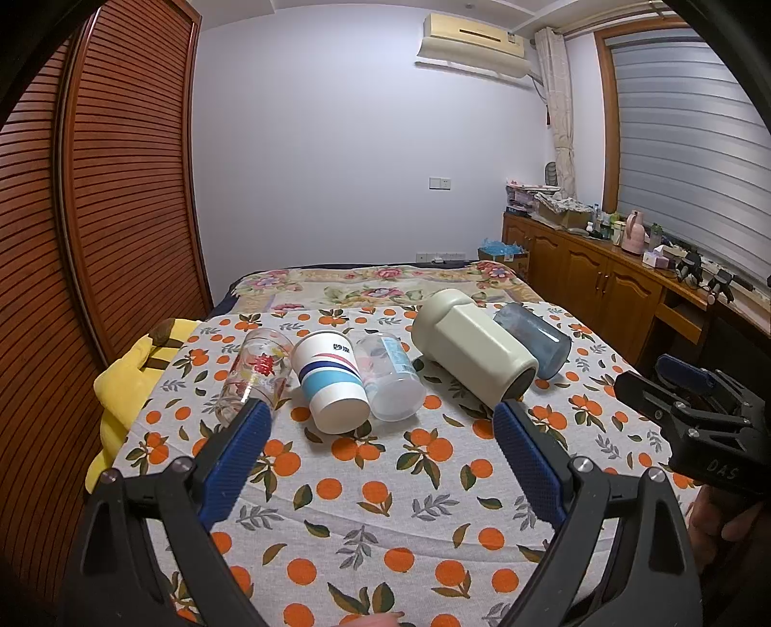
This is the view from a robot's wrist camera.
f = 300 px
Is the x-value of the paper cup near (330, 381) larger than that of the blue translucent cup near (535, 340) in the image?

No.

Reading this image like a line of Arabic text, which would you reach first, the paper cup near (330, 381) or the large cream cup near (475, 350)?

The large cream cup.

